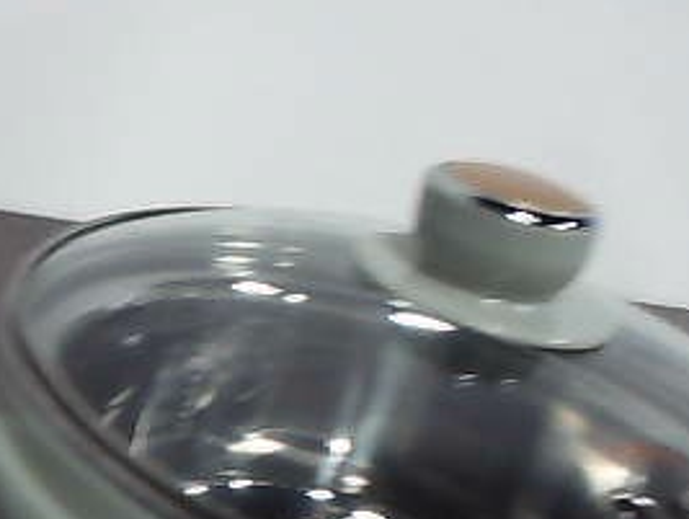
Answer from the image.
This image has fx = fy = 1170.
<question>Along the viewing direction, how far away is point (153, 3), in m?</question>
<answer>0.799 meters.</answer>
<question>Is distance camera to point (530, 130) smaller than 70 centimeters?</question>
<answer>No.</answer>
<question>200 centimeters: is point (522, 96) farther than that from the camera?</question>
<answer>No.</answer>
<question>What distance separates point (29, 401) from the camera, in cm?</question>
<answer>25.0 centimeters.</answer>
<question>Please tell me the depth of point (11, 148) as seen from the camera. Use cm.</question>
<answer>79.1 centimeters.</answer>
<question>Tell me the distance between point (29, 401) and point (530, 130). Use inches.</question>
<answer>29.9 inches.</answer>
